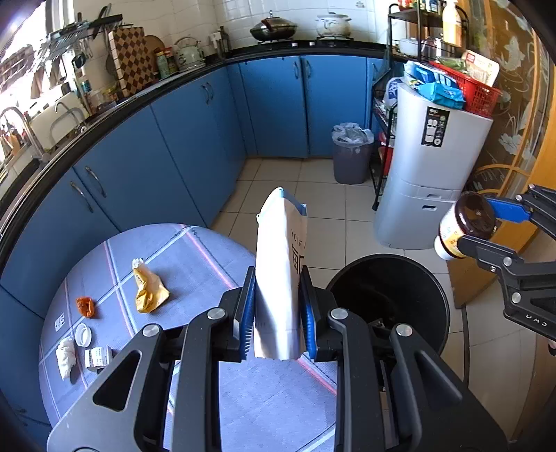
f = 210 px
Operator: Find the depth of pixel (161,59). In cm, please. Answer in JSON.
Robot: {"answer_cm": 97.9}
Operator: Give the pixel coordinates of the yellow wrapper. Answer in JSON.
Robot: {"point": [148, 289]}
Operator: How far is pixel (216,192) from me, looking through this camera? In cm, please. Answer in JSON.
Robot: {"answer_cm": 113.3}
